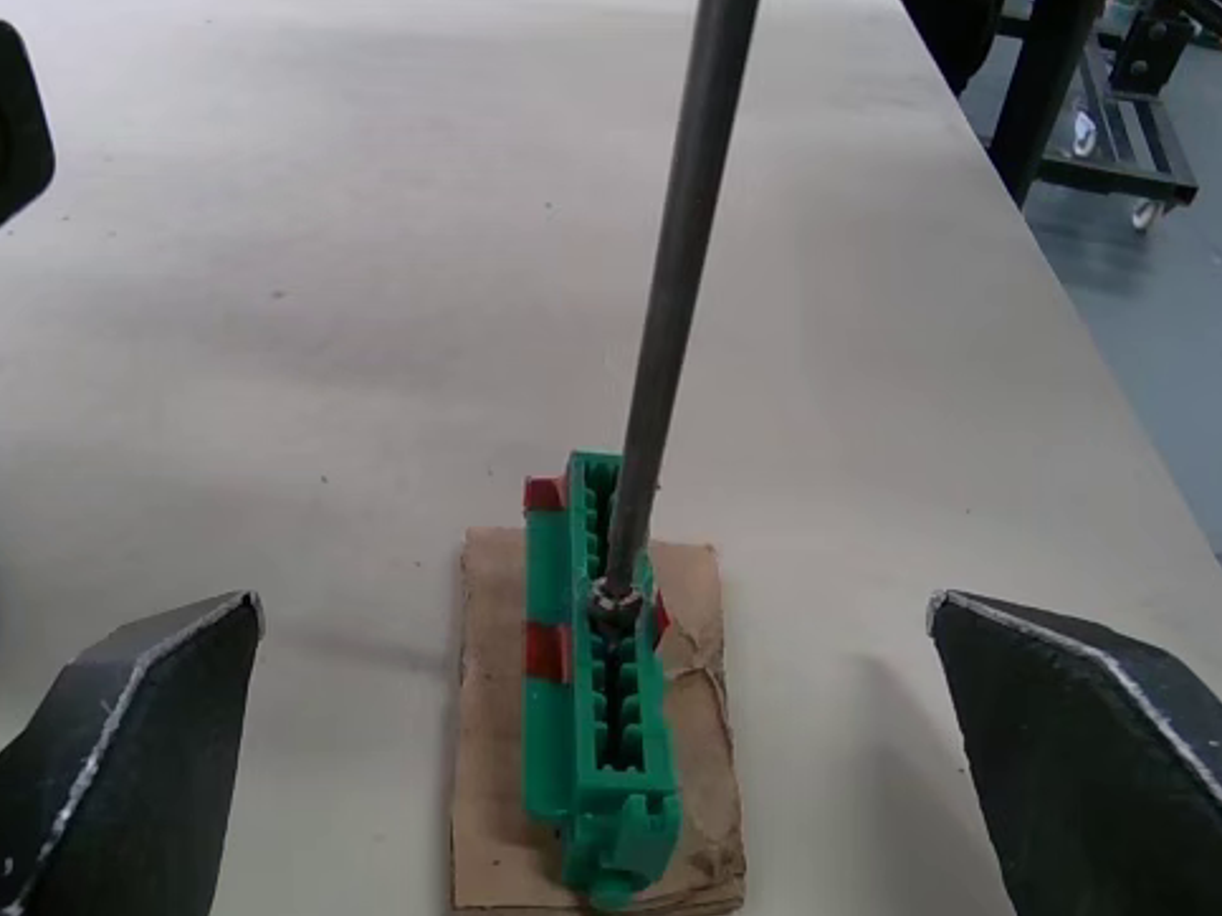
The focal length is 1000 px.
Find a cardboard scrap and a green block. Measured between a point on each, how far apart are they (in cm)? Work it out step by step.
Cardboard scrap: pixel (507, 894), depth ≈ 8.8 cm
Green block: pixel (598, 750), depth ≈ 8.5 cm
Offset across the image ≈ 1.6 cm
Depth offset = 8.8 − 8.5 = 0.3 cm
Distance = √(offset across the image² + depth offset²) = √(1.6² + 0.3²) = 1.6 cm
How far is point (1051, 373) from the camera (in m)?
0.15
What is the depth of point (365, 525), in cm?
12.2
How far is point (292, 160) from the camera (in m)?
0.18
